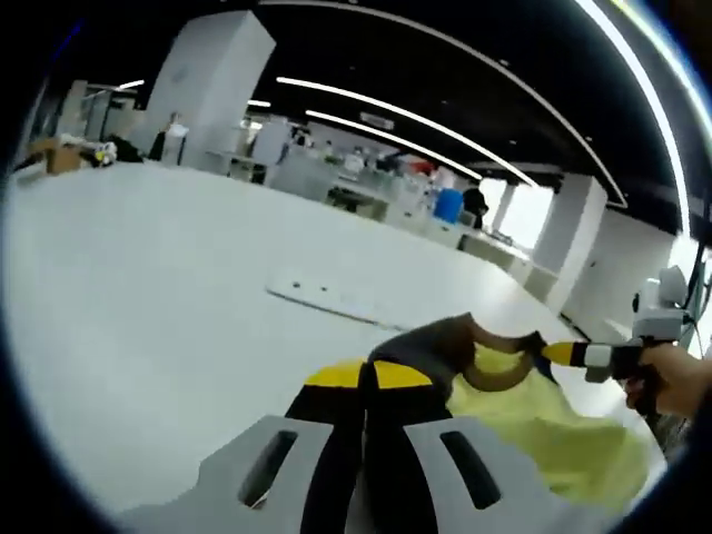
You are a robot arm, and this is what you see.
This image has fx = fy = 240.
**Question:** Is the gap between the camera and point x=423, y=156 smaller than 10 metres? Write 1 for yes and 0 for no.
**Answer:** 1

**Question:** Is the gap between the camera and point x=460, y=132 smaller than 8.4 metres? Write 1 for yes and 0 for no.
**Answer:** 1

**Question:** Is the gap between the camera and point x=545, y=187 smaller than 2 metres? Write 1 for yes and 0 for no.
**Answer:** 0

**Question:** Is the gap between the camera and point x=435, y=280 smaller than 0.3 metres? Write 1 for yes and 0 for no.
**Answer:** 0

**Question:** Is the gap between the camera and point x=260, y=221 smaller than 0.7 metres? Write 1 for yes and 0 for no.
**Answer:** 1

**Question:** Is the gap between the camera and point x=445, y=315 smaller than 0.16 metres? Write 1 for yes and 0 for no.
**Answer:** 0

